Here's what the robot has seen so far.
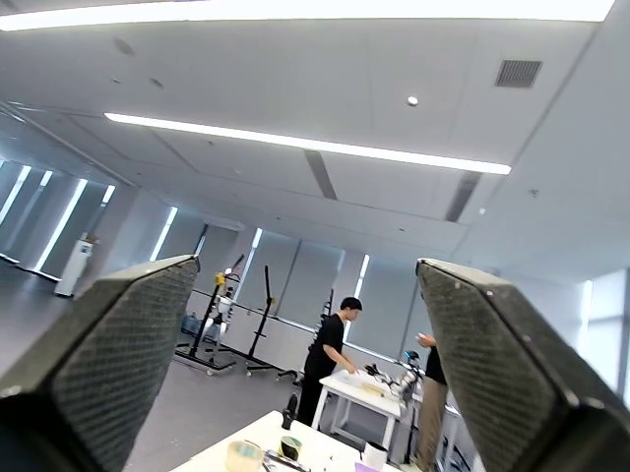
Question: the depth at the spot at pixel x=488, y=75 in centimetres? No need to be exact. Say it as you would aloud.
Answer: one hundred fifty-four centimetres

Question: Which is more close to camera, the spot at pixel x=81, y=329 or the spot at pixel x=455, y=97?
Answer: the spot at pixel x=81, y=329

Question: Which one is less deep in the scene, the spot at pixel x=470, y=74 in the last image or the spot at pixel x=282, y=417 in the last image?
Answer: the spot at pixel x=282, y=417 in the last image

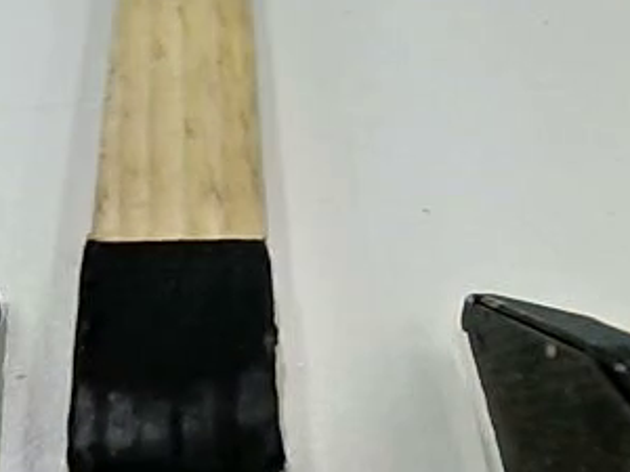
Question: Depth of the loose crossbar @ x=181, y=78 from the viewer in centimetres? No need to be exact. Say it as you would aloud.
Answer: ten centimetres

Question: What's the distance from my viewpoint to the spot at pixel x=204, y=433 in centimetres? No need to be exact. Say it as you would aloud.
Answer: seven centimetres

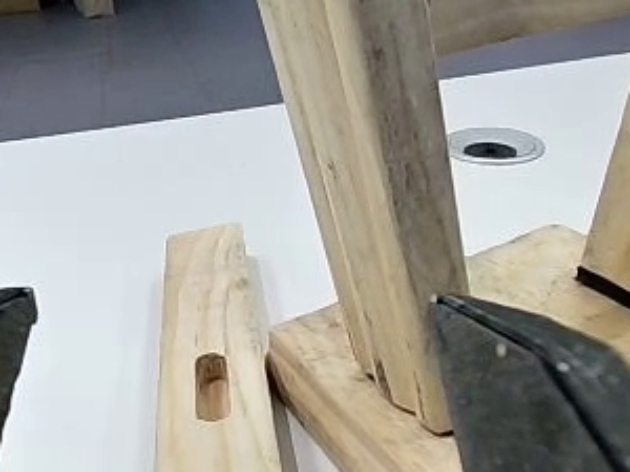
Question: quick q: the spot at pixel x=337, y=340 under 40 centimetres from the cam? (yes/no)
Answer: yes

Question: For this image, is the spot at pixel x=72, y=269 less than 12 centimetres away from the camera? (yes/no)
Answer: no

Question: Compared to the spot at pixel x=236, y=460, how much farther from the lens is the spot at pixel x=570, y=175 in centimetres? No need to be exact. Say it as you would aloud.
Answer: twenty centimetres

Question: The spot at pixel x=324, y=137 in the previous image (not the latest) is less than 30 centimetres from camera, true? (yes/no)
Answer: yes

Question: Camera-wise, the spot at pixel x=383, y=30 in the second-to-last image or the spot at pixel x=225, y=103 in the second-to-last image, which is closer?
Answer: the spot at pixel x=225, y=103 in the second-to-last image

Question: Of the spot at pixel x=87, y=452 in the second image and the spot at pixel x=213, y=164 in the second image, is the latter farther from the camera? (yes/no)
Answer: yes

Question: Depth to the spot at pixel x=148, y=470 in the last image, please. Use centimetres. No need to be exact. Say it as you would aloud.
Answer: nineteen centimetres

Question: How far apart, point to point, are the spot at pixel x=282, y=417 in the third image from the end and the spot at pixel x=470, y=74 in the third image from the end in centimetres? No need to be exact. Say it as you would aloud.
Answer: one hundred ninety-three centimetres

